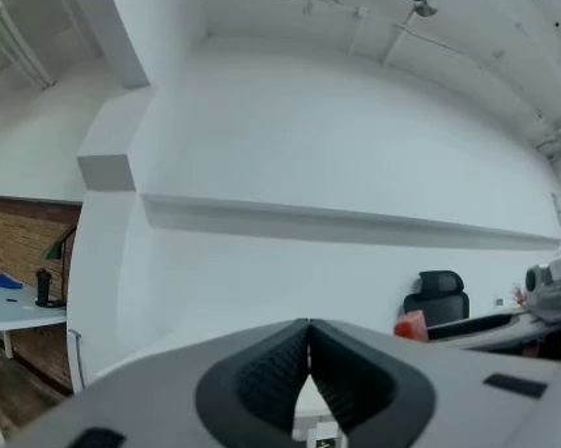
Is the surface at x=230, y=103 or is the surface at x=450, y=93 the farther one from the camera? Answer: Probably the surface at x=450, y=93.
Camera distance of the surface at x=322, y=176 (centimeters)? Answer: 105.1cm or so.
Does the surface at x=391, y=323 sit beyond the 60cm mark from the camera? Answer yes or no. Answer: yes
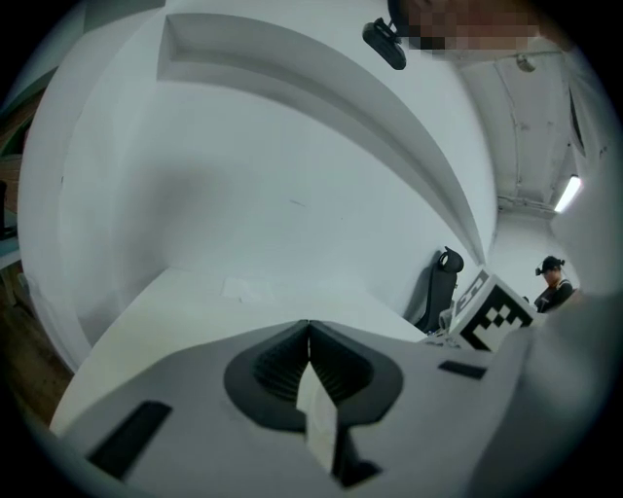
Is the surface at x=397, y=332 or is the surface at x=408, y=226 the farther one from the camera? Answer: Probably the surface at x=408, y=226.
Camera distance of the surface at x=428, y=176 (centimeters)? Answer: 65.1cm or so.
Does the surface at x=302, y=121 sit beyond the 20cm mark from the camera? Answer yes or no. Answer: yes
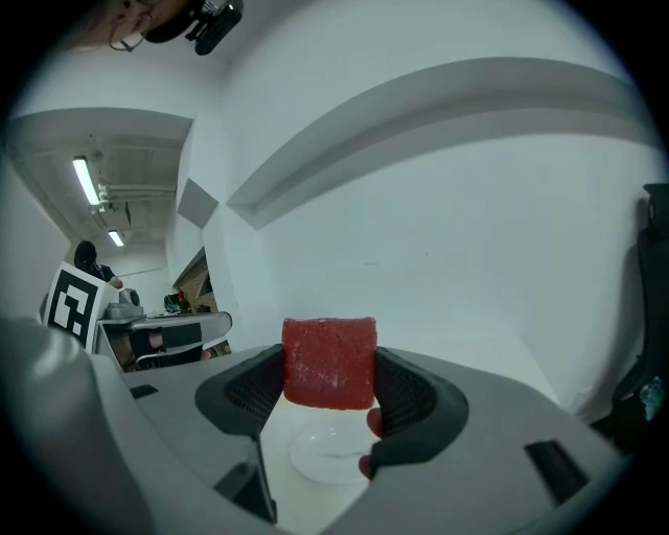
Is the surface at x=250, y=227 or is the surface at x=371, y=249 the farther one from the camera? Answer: Probably the surface at x=250, y=227.
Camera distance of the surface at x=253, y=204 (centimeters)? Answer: 77.2cm or so.
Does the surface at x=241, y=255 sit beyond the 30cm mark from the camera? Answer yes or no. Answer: yes
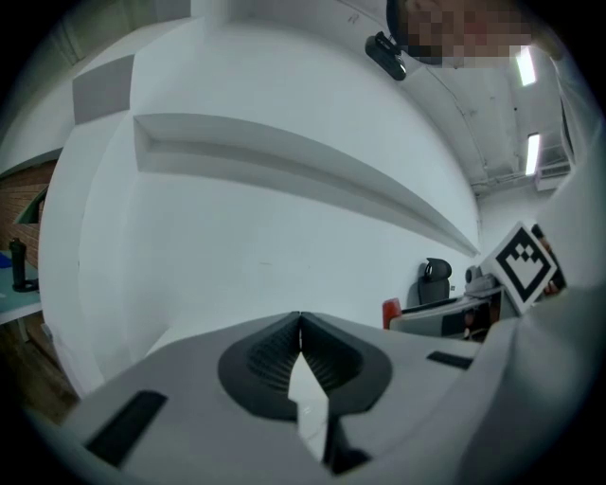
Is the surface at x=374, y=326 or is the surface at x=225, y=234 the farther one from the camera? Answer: Probably the surface at x=374, y=326.
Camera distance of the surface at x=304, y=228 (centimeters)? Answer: 56.0cm or so.
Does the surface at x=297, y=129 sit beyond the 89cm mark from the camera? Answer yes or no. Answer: no
